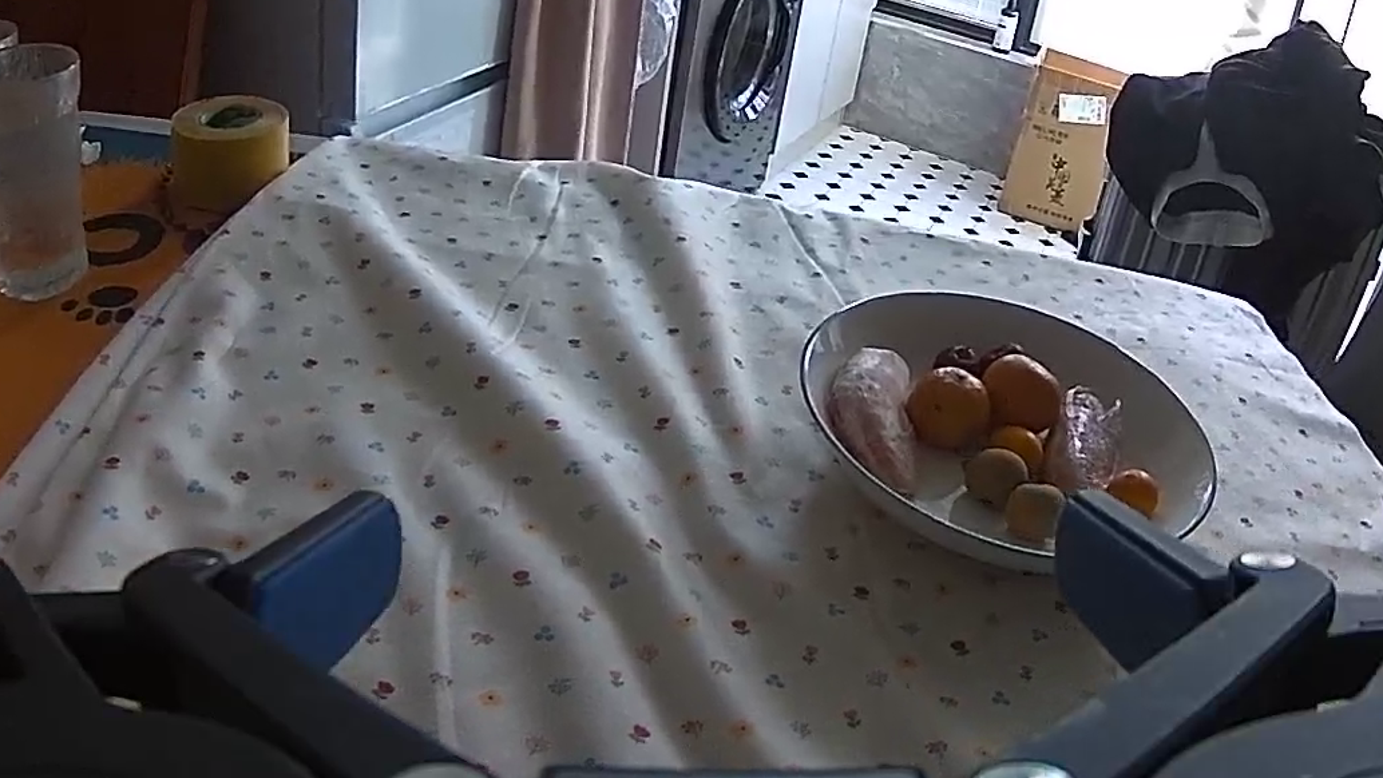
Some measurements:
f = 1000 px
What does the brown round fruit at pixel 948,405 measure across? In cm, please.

about 4 cm

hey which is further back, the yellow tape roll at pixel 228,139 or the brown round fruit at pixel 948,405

the yellow tape roll

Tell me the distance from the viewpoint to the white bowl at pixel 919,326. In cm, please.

about 52 cm

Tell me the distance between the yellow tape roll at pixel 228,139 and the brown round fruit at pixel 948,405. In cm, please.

about 45 cm

